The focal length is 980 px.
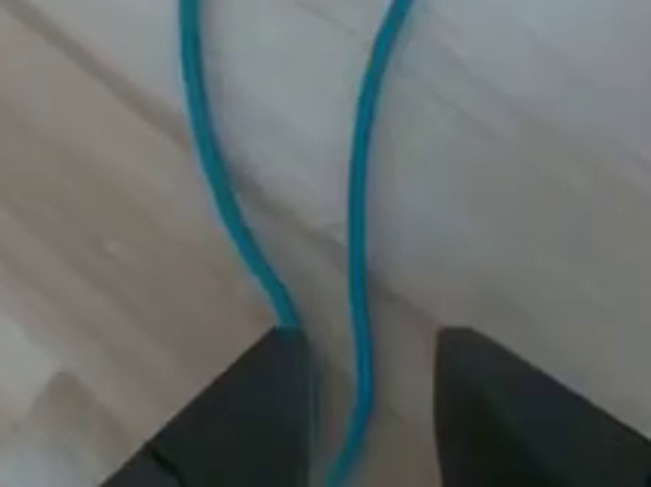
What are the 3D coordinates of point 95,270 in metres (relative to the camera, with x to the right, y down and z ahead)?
(-0.031, 0.004, 0.129)

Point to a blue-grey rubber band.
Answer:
(310, 146)

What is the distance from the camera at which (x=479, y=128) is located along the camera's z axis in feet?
0.39

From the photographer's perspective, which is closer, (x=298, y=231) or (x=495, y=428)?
(x=495, y=428)

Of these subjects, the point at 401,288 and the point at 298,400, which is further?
the point at 401,288

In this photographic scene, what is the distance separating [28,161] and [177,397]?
3.7 cm

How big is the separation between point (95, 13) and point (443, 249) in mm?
55

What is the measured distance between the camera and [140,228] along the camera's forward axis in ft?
0.42

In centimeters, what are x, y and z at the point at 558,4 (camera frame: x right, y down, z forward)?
(2.8, -2.9, 11.7)

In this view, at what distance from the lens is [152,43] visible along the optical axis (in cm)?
12.6

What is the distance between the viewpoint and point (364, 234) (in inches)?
4.83

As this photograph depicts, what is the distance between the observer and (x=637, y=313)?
0.12 meters

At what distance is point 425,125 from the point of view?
12.1 centimetres

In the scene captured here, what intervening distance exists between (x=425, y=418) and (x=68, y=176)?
0.183 feet

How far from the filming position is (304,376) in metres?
0.09

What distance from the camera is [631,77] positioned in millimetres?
116

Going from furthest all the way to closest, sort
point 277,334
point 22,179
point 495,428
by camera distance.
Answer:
point 22,179, point 277,334, point 495,428

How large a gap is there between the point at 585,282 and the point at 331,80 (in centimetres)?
3.9
